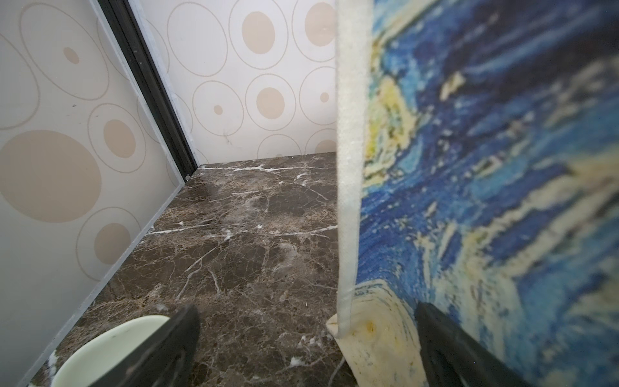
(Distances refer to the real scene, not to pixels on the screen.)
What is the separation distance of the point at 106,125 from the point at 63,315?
0.810 ft

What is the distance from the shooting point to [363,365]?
16.0cm

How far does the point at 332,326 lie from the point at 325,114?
1.229ft

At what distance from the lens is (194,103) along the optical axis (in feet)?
1.453

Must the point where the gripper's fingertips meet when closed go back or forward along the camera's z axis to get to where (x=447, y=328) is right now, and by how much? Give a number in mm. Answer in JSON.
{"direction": "back", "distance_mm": 19}

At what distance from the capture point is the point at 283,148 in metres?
0.491

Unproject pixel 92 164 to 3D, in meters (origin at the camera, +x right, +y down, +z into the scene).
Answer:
(-0.305, -0.038, 0.307)

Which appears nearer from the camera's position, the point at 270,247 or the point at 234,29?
the point at 270,247

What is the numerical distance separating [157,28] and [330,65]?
1.014ft

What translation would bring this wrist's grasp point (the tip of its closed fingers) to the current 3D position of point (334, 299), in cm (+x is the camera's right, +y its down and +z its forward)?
(2.7, 4.6, 11.4)

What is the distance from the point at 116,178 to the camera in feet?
1.120

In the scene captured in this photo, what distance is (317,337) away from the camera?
18.6 centimetres

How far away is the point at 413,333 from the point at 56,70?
1.548ft

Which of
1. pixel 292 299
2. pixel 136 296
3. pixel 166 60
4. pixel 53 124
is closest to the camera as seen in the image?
pixel 292 299

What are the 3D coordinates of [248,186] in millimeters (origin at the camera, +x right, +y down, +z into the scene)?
(-104, -11, 384)

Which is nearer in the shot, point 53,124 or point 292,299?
point 292,299

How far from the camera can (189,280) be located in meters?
0.244

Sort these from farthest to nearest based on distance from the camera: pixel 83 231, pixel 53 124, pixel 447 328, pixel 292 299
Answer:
pixel 83 231
pixel 53 124
pixel 292 299
pixel 447 328

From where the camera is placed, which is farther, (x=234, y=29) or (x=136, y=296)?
(x=234, y=29)

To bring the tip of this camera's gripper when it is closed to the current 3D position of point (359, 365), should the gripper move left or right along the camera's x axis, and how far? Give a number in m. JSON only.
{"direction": "right", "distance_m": 0.039}

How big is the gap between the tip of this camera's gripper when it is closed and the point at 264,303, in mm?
136

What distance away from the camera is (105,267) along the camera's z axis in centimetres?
31.4

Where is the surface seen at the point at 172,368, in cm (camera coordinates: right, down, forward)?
(-5.0, 6.1, 8.1)

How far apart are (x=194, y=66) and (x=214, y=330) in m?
0.419

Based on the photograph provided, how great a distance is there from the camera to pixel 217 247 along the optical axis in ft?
0.913

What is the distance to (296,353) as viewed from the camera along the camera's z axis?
0.178 m

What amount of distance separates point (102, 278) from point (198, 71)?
1.168 ft
